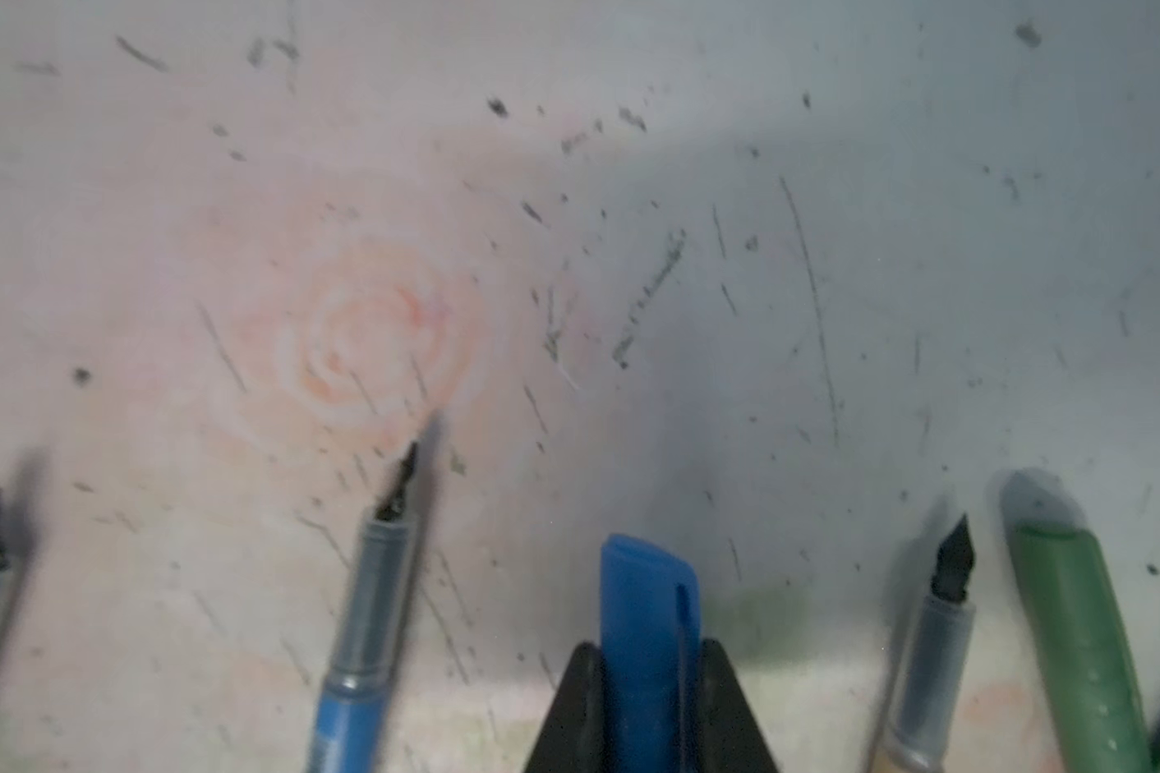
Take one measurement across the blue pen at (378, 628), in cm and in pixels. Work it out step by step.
True size ≈ 1.2 cm
Opposite edges: (341, 620), (404, 634)
Size in pixels = √((404 - 341)² + (634 - 620)²) = 65 px
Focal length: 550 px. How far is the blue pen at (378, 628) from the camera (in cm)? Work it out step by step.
Depth = focal length × true size / size in pixels = 550 × 1.2 / 65 = 10.2 cm
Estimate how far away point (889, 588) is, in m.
0.113
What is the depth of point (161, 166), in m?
0.109
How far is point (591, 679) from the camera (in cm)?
8.3
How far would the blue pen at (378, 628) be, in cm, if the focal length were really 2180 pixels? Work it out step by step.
Depth = focal length × true size / size in pixels = 2180 × 1.2 / 65 = 40.2 cm
